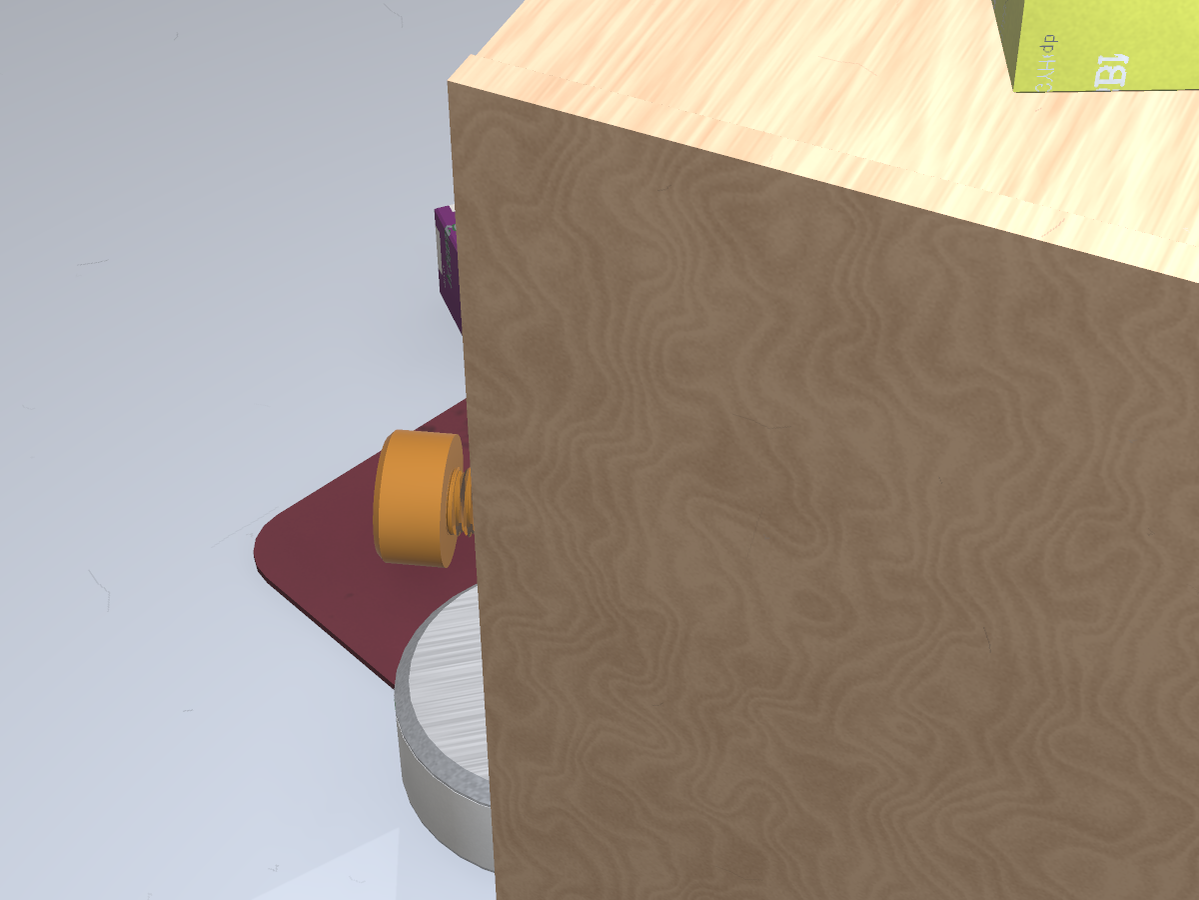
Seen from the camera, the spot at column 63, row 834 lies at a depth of 63.9 centimeters.
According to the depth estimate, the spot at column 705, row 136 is 34.6 centimeters from the camera.
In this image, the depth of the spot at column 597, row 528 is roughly 40.5 centimeters.
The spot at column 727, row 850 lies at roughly 44.6 centimeters from the camera.
